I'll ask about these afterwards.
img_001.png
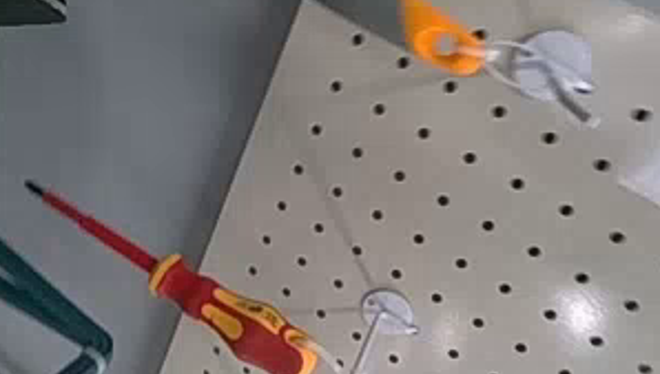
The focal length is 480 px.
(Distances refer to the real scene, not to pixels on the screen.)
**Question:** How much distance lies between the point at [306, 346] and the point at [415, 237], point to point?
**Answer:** 9.7 centimeters

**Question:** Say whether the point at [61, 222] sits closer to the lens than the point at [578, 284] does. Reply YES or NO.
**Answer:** NO

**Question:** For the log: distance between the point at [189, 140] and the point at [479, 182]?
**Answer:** 20.7 centimeters

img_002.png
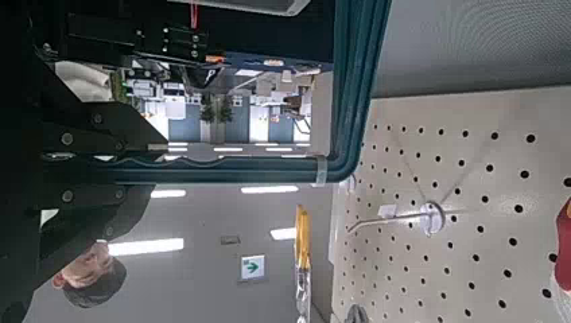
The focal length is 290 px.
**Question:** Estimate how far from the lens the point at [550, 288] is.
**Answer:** 21.8 centimeters

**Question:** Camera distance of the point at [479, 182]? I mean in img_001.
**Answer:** 27.2 centimeters

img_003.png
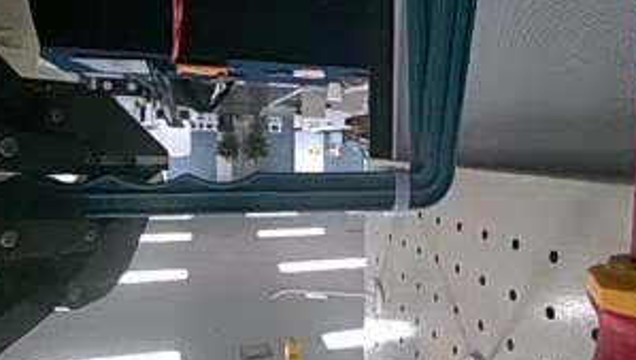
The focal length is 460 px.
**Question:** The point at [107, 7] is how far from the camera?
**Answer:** 143.7 centimeters

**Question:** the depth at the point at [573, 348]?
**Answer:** 20.4 centimeters

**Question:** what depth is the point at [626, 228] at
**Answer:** 17.7 centimeters

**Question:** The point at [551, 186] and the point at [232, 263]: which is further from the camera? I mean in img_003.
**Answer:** The point at [232, 263]

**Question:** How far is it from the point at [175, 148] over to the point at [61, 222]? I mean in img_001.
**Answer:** 16.1 centimeters

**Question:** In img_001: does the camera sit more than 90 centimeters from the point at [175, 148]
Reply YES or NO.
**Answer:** NO

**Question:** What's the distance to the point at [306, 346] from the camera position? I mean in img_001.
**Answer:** 24.2 centimeters

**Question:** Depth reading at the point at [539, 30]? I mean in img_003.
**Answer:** 26.5 centimeters

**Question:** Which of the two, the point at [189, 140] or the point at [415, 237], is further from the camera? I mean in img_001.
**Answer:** The point at [189, 140]

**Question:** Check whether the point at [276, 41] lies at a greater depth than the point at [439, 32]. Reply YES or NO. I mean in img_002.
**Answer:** YES

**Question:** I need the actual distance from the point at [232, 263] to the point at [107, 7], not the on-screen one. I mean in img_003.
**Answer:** 335.9 centimeters

